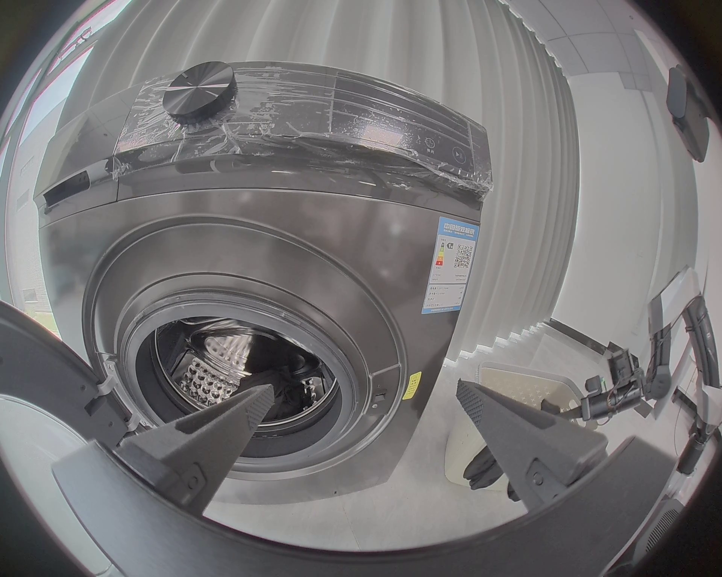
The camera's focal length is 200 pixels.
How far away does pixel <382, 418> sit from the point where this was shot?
It's about 280mm away.
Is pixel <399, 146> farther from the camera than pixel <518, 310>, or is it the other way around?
Pixel <518, 310> is further.
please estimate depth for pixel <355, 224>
Looks like 163mm.
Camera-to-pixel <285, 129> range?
Close to 113mm.
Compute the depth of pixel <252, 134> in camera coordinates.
I'd estimate 107mm.
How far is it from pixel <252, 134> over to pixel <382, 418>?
I'd say 384mm.
